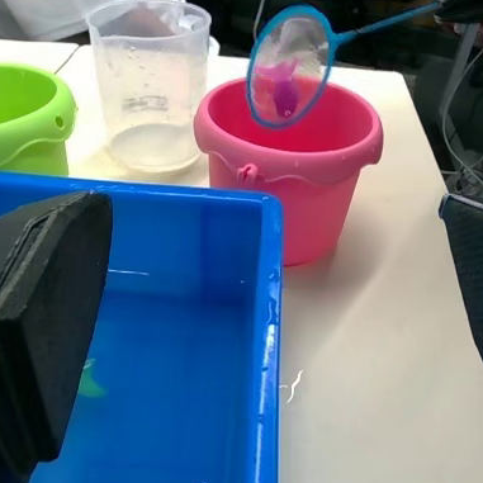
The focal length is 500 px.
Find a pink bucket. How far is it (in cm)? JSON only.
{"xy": [308, 162], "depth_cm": 26.0}
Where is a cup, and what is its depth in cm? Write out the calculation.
Location: (151, 86)
Opposite edges: (99, 85), (206, 85)
Size in the image = 206 - 99 = 107 px
Actual size: about 8.0 cm
Depth = focal length * actual size / size in the image = 500 * 8.0 / 107 = 37.4 cm
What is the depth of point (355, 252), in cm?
34.2
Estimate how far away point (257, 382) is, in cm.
17.4
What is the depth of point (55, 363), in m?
0.067
